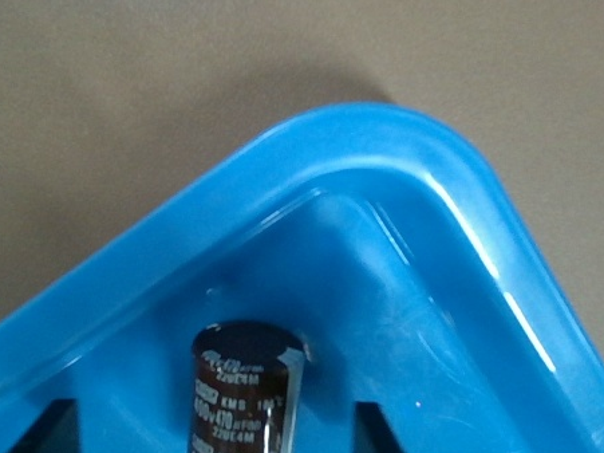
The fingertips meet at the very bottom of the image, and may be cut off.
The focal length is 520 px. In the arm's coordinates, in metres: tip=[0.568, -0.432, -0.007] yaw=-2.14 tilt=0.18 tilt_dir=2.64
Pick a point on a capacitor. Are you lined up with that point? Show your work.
Capacitor: at (240, 421)
Where the gripper would land: (215, 435)
Gap right in the image ≈ 0.009 m
Gap up in the image ≈ 0.027 m
Image right, in the arm's axes = (cos(yaw), sin(yaw)) = (cos(-2.14), sin(-2.14)) = (-0.539, -0.842)
Image up, in the arm's axes = (-sin(yaw), cos(yaw)) = (0.842, -0.539)
Move = gap right · image right + gap up · image up = 0.009 · (-0.539, -0.842) + 0.027 · (0.842, -0.539) = (0.018, -0.022) m
Goal = tip + move = (0.568, -0.432) + (0.018, -0.022) = (0.586, -0.454) m
Distance to move = √(0.018² + (-0.022)²) = 0.028 m
Lined up (within 0.02 m)? 0.028 ≥ 0.02, so no
